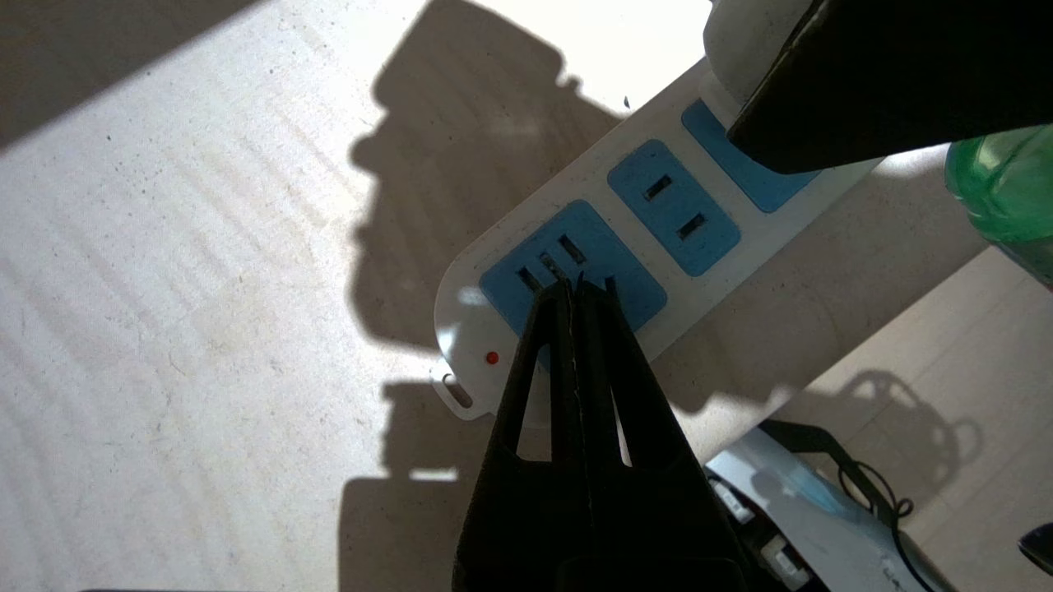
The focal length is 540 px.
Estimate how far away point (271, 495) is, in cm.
16.3
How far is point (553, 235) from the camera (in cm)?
14.0
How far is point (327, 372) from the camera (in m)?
0.166
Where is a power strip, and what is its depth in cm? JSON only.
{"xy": [625, 213], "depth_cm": 14.1}
